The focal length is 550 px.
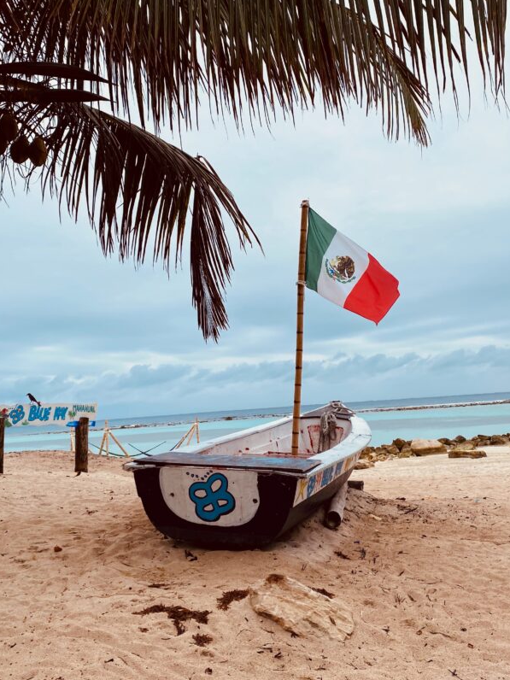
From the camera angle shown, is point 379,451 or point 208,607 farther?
point 379,451

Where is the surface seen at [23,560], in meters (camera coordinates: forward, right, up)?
(4.08, -1.70, -1.63)

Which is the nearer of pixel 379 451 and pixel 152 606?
pixel 152 606

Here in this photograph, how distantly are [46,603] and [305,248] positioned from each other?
3.72 m

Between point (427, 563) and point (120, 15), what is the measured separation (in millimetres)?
4092

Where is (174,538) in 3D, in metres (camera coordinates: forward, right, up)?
(4.18, -0.61, -1.51)

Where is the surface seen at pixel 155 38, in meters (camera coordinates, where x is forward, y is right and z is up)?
(2.27, -0.40, 1.22)

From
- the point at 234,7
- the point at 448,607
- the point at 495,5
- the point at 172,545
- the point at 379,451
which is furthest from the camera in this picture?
the point at 379,451

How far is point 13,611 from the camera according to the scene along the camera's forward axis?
3179 mm

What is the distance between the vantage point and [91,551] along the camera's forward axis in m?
4.30

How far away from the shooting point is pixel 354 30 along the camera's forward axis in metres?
2.13

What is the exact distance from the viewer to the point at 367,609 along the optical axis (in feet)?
11.2

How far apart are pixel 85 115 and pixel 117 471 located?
6.61m

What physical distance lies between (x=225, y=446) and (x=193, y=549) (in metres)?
1.77

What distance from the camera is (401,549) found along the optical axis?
4.53 metres

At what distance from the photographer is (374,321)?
550 cm

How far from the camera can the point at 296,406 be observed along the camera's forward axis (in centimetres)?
527

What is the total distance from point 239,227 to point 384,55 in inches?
108

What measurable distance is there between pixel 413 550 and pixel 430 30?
12.9 ft

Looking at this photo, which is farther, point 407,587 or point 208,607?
point 407,587

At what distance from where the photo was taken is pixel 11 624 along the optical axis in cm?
300

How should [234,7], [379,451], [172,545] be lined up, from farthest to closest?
[379,451] > [172,545] > [234,7]

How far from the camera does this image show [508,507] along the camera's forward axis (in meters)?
6.13
